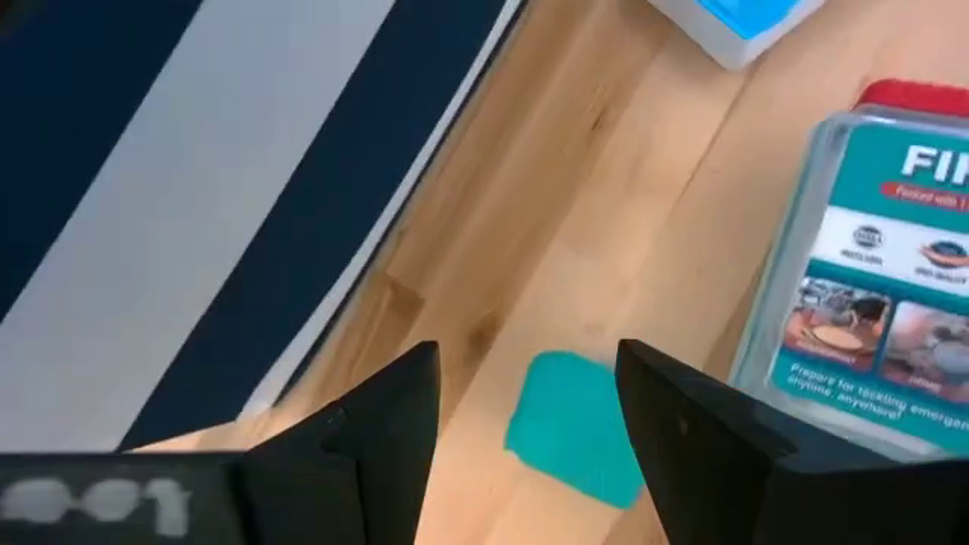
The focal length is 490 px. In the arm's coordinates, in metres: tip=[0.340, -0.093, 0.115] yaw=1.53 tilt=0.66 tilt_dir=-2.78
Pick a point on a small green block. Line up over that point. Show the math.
Small green block: pixel (573, 427)
Spot straight below the gripper: (580, 378)
Gap right in the picture: about -0.003 m
Gap up in the picture: about -0.018 m
Picture right, in the arm's axes = (cos(yaw), sin(yaw)) = (cos(1.53), sin(1.53)) = (0.041, 0.999)
Picture up, in the arm's axes = (-sin(yaw), cos(yaw)) = (-0.999, 0.041)
Move = gap right * picture right + gap up * picture up = -0.003 * (0.041, 0.999) + (-0.018) * (-0.999, 0.041) = (0.018, -0.004) m
Goal = tip + move = (0.340, -0.093) + (0.018, -0.004) = (0.358, -0.097) m
Length of the move = sqrt(0.018^2 + (-0.004)^2) = 0.018 m
Lined up before moving (within 0.02 m)? 0.018 < 0.02, so yes
